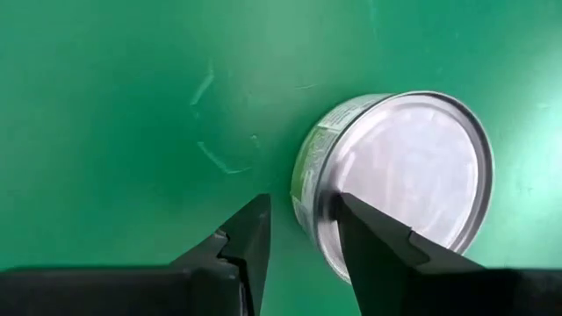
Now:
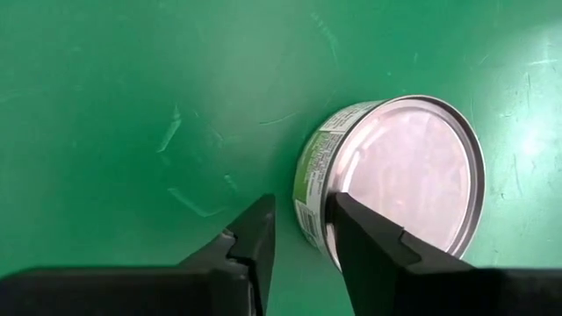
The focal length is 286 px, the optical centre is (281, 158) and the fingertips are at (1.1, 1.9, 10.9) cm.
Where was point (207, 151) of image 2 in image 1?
[236, 110]
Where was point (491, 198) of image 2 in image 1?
[516, 193]
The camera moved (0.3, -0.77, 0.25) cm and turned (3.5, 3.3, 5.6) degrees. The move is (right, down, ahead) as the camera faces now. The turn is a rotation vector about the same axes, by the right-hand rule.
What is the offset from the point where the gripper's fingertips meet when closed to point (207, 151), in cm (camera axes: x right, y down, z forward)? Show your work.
Same point in image 1: (236, 110)
Lens distortion: small
Without the rotation = (236, 110) rotated by (-3.5, -3.3, -5.6) degrees = (216, 133)
Disparity in y = 133 - 151 = -18 px
Pixels from centre = 133 - 158 = -25 px
Depth = (focal length × move down - pixels from centre × move ahead) / disparity = (286 × (-0.77) - (-25) × 0.25) / (-18) = (-220.22 - (-6.25)) / (-18) = -213.97 / (-18) = 11.9 cm
Right of the camera = (x - centre x) × depth / focal length = (207 - 281) × 11.9 / 286 = -3.1 cm
Down from the camera = (y - centre y) × depth / focal length = (151 - 158) × 11.9 / 286 = -0.3 cm
Offset = (right, down, depth) - fingertips = (-3.1, -0.3, 11.9) - (1.1, 1.9, 10.9) = (-4.2, -2.2, 1.0) cm
Between the fingers? no
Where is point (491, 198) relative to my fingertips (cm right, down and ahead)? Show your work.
Same point in image 1: (516, 193)
Lens distortion: small, but the point shifts too little to triangulate reliably
Depth ≈ 16.8 cm
Right of the camera ≈ 12.5 cm
Down from the camera ≈ 2.4 cm
Offset = (right, down, depth) - fingertips = (12.5, 2.4, 16.8) - (1.1, 1.9, 10.9) = (11.4, 0.5, 5.9) cm
Between the fingers? no
